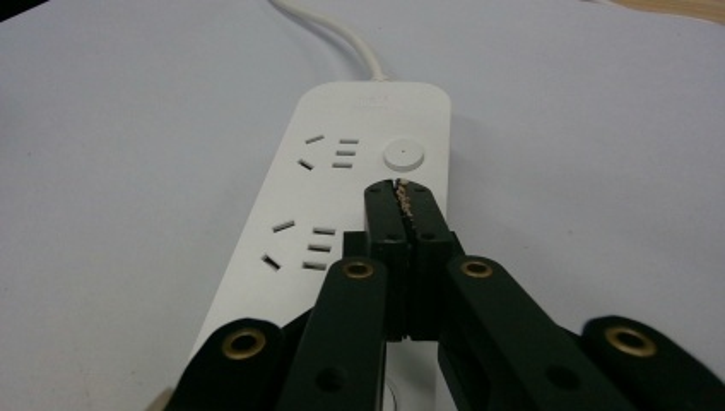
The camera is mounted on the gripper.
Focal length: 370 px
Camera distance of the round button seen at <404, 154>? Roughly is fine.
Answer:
14 cm
